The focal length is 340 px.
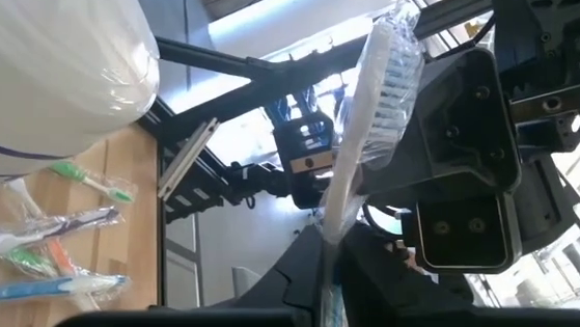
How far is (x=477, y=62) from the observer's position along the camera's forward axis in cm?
13.2

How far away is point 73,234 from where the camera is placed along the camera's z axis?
1.116ft

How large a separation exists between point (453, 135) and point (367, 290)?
0.094 m

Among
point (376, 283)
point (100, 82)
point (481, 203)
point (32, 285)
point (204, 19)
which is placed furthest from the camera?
point (204, 19)

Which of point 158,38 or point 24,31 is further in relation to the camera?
point 158,38

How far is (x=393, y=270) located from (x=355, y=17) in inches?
175.09

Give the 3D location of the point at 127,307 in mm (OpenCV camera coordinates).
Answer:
(-178, 158, 366)

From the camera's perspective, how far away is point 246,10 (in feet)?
13.937

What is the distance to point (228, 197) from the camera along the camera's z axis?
29.62 inches

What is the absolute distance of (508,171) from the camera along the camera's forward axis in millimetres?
132

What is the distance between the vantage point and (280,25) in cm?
407.8

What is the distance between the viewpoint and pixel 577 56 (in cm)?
13.2

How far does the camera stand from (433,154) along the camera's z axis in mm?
136

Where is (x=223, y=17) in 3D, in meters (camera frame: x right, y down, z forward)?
(-0.905, -2.000, 4.680)

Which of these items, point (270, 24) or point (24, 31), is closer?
point (24, 31)

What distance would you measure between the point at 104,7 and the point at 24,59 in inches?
1.87

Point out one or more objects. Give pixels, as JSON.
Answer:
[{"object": "wrapped toothbrush", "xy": [366, 119]}]

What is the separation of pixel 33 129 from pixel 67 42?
29 millimetres
